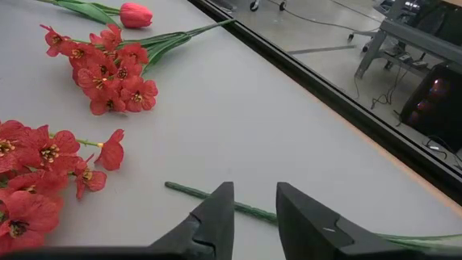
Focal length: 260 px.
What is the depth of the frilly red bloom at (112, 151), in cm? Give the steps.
True size ≈ 3.2 cm
Edges: (105, 168), (122, 129)
Apparent size = √((122 - 105)² + (168 - 129)²) = 43 px
Distance = focal length × true size / apparent size = 260 × 3.2 / 43 = 19.3 cm
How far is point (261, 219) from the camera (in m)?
0.190
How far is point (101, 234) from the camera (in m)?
0.162
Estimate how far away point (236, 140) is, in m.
0.251
